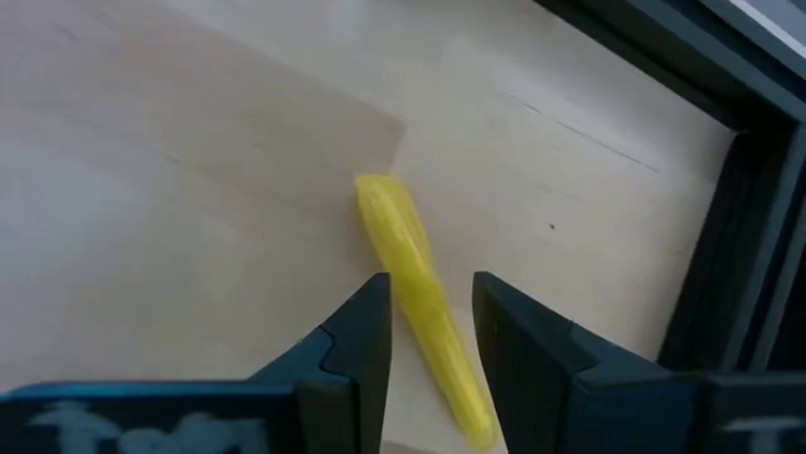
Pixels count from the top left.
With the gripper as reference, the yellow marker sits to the left.
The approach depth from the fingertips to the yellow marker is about 0.8 inches.
